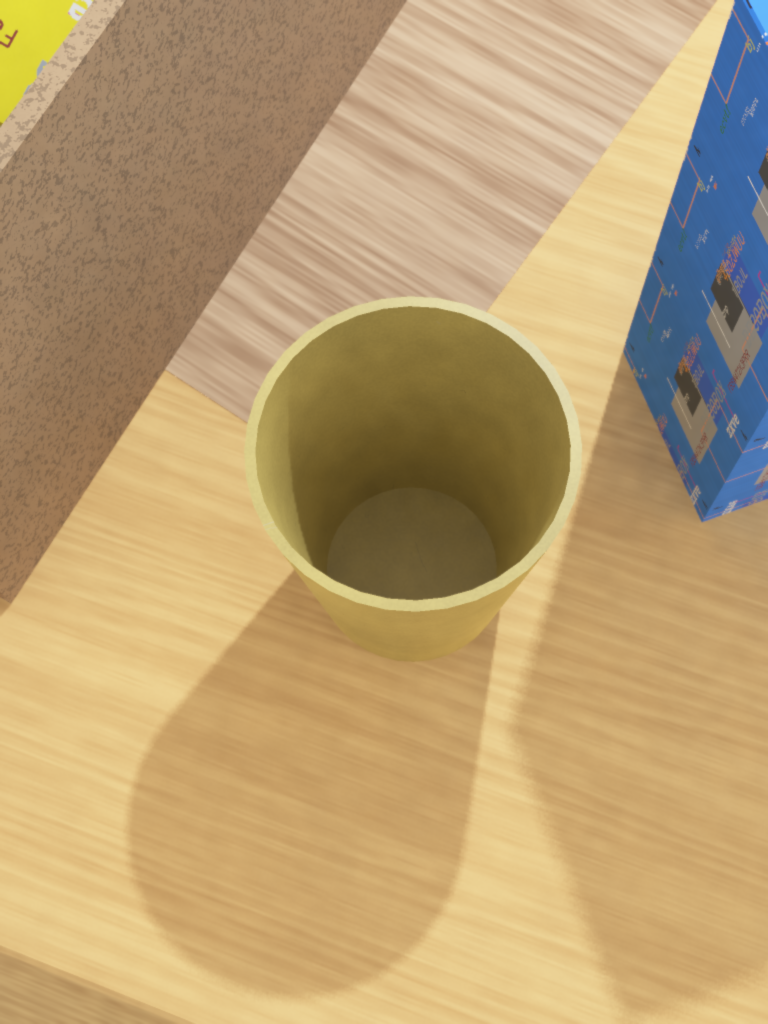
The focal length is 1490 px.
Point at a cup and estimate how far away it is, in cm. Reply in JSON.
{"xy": [413, 469], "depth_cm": 50.4}
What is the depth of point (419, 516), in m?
0.513
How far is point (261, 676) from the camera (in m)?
0.499
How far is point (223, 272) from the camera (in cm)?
54.4
